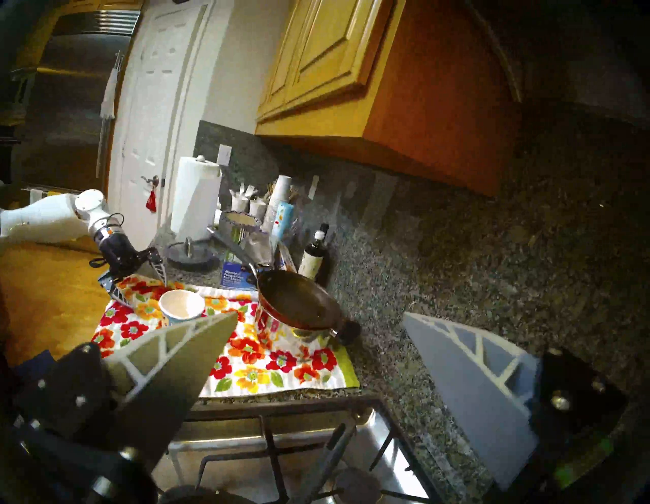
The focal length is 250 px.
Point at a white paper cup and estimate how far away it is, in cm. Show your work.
Position in the image: (179, 305)
Opposite edges: (161, 309), (204, 299)
Size in pixels = sqrt((204 - 161)^2 + (309 - 299)^2) = 44 px
True size: about 8.5 cm
Distance from the camera = focal length * true size / size in pixels = 250 * 8.5 / 44 = 48.3 cm
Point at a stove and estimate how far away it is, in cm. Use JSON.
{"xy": [256, 452], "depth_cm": 32.4}
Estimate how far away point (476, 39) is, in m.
0.265
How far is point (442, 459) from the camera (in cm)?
37.4
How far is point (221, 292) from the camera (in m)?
0.670
